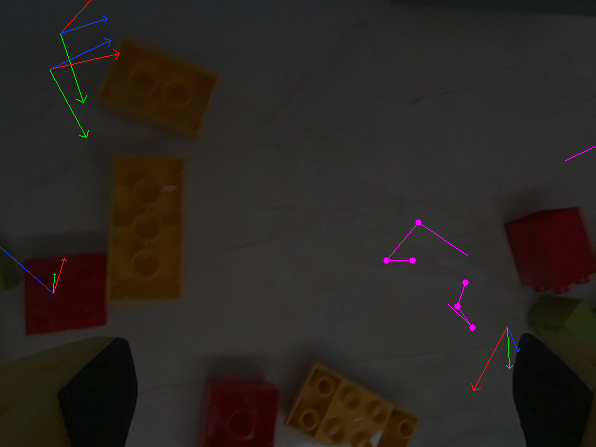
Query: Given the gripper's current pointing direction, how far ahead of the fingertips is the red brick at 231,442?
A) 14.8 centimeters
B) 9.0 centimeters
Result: B
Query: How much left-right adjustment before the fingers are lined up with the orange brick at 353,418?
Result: 1.5 centimeters to the right
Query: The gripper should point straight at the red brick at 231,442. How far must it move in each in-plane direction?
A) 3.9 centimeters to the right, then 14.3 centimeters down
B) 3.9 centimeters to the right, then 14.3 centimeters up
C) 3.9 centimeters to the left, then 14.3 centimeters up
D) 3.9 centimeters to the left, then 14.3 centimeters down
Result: D
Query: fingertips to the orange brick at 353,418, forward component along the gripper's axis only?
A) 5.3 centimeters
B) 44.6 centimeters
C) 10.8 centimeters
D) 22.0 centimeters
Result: C
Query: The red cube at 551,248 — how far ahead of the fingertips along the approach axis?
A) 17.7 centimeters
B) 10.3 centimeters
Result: A
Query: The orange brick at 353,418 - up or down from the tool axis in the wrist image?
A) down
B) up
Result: A
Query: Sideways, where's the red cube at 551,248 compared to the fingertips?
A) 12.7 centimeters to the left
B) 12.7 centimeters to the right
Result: B
